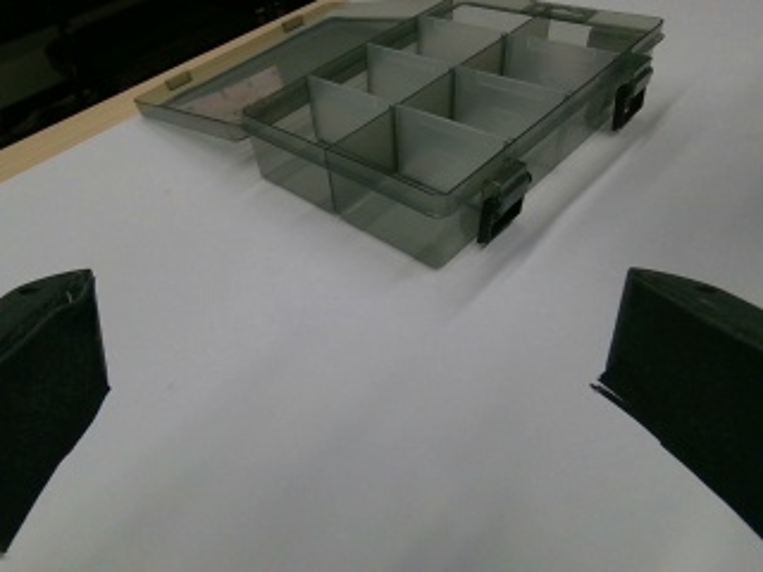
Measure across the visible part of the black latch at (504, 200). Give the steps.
Real size ~ 3.4 cm
Endpoints: (490, 239), (518, 163)
Apparent size = sqrt((518 - 490)**2 + (239 - 163)**2) = 81 px
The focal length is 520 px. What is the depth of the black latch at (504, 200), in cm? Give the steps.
Distance = focal length * real size / apparent size = 520 * 3.4 / 81 = 21.8 cm
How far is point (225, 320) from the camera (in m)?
0.226
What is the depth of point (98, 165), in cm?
33.5
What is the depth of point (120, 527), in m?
0.168
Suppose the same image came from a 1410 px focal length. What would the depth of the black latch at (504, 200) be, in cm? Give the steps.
Distance = focal length * real size / apparent size = 1410 * 3.4 / 81 = 59.2 cm
